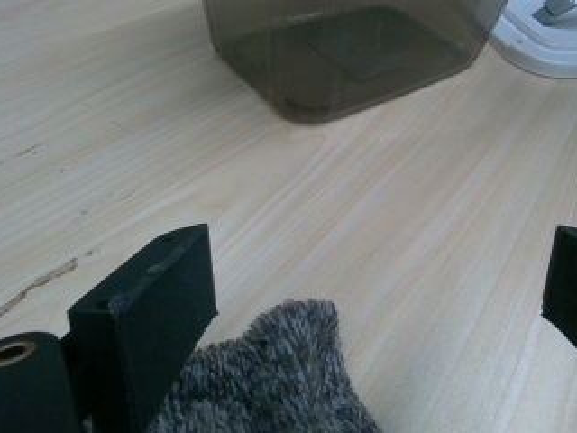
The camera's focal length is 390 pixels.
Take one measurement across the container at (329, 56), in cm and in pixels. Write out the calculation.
True span: about 19.0 cm
Edges: (226, 61), (471, 61)
Apparent span = 471 - 226 = 245 px
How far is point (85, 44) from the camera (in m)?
0.28
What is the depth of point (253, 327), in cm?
14.0
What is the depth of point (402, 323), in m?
0.17
